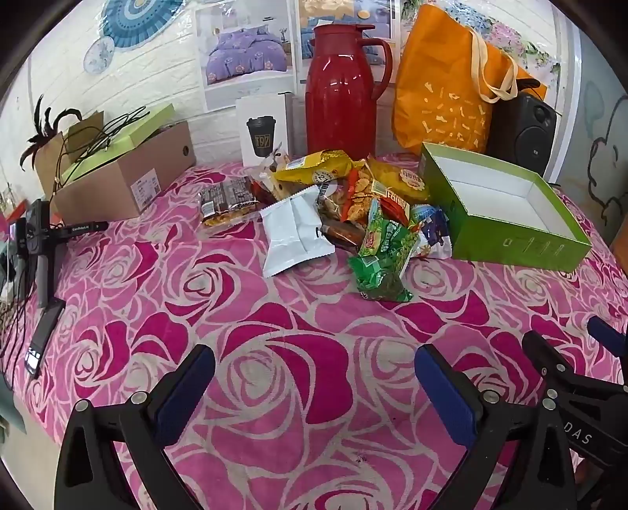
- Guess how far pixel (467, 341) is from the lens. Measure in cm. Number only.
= 18.3
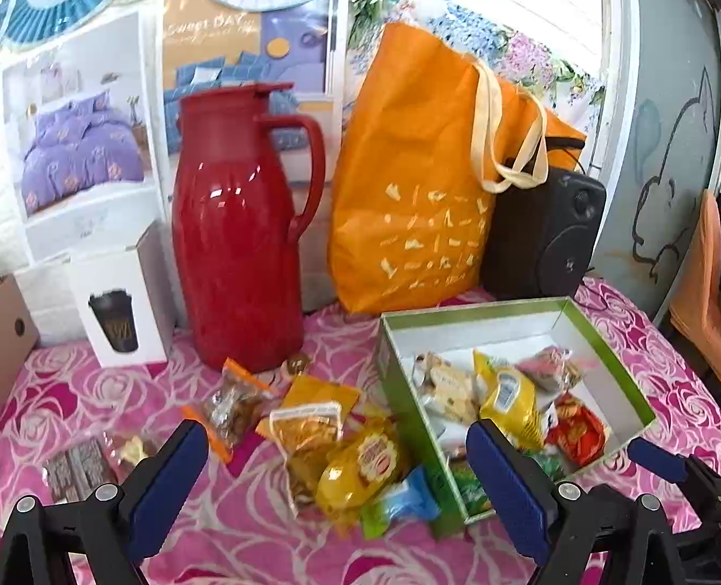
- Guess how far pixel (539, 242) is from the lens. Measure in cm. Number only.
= 36.9
